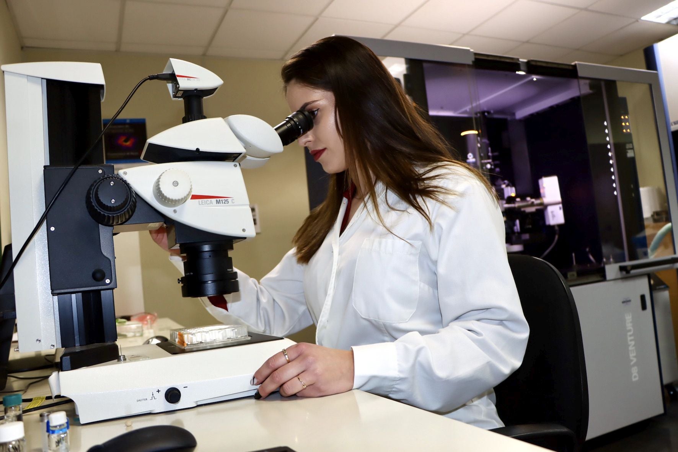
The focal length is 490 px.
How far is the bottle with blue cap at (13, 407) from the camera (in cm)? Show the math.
Opposite edges: (13, 393), (13, 421)
True span ≈ 3.6 cm
Apparent span = 421 − 393 = 28 px
Depth = focal length × true span ÷ apparent span = 490 × 3.6 ÷ 28 = 63.0 cm
